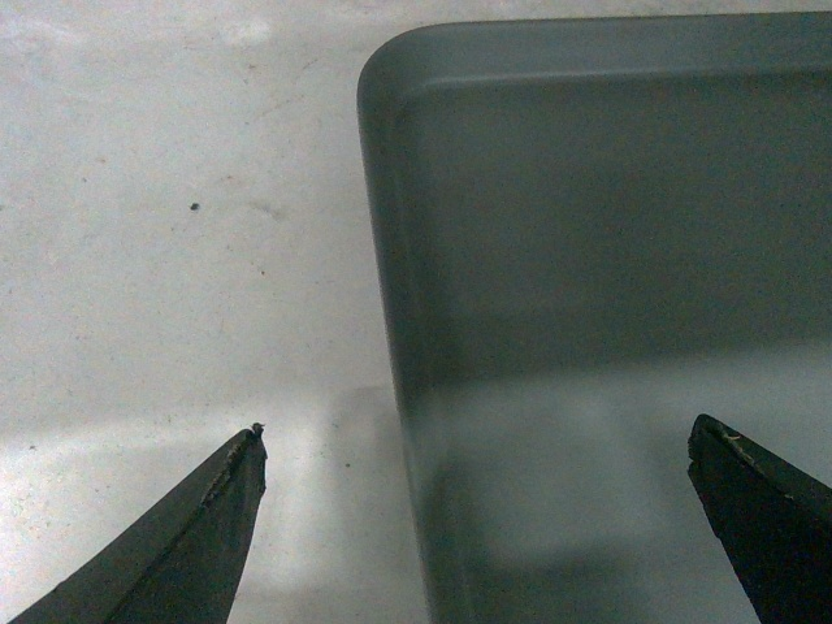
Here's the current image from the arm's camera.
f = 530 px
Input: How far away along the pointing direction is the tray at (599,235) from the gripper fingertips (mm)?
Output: 70 millimeters in the pointing direction.
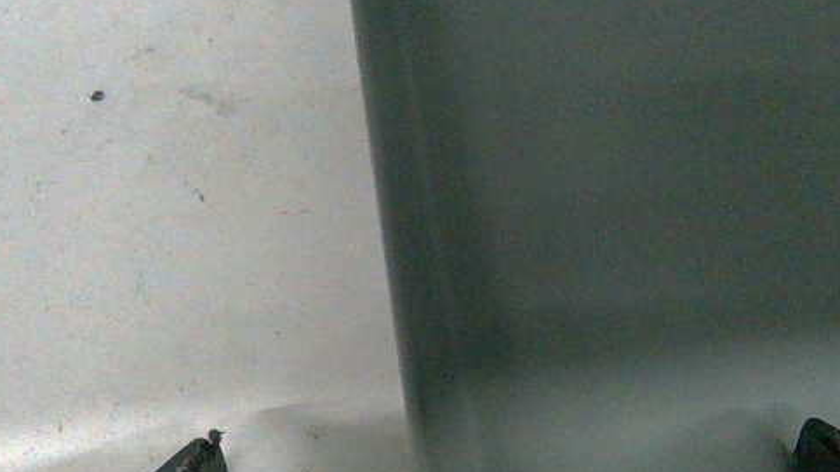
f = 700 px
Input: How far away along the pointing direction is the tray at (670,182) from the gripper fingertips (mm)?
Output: 43 millimeters in the pointing direction.
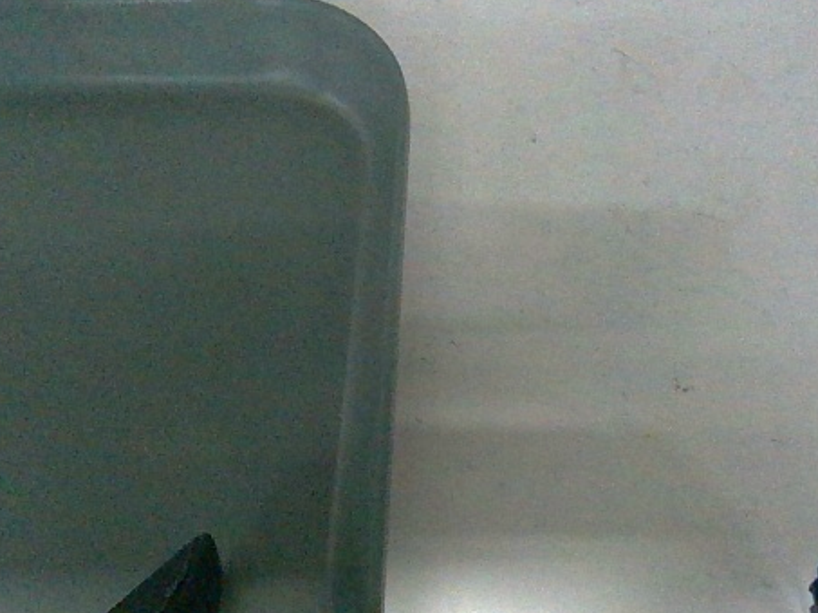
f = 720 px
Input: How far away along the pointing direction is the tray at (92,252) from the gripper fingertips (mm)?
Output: 46 millimeters in the pointing direction.
